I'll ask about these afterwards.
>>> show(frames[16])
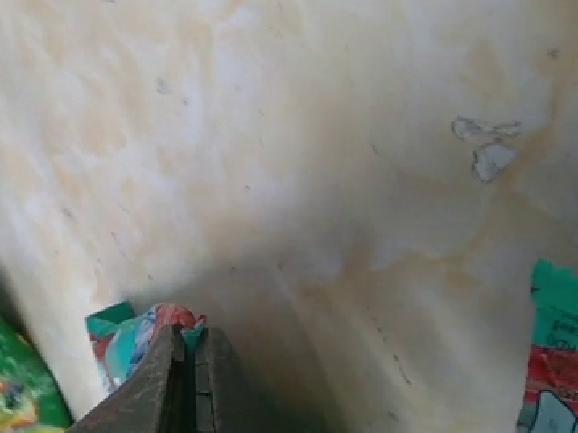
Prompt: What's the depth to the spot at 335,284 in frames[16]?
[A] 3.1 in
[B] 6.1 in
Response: B

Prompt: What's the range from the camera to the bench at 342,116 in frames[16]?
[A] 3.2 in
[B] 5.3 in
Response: B

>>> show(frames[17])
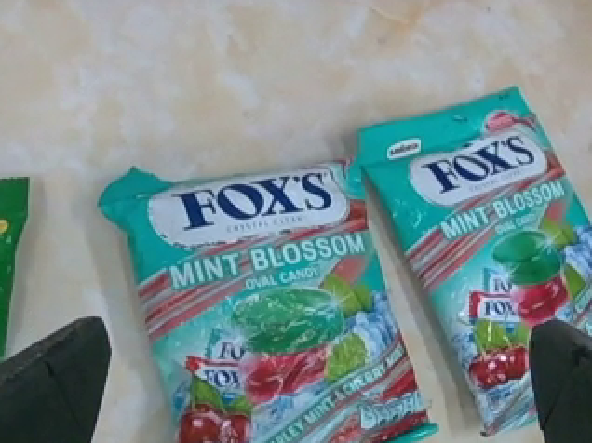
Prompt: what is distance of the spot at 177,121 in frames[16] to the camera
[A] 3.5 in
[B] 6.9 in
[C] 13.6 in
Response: B

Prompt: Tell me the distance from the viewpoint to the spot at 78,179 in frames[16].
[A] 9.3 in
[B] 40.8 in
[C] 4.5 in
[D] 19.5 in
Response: A

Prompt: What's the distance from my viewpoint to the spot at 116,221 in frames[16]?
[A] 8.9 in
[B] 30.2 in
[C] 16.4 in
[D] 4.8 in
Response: A

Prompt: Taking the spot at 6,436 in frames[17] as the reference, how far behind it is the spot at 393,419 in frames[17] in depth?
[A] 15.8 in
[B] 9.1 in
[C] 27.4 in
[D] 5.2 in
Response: B

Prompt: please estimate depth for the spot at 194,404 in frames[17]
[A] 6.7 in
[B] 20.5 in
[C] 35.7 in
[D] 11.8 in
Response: D

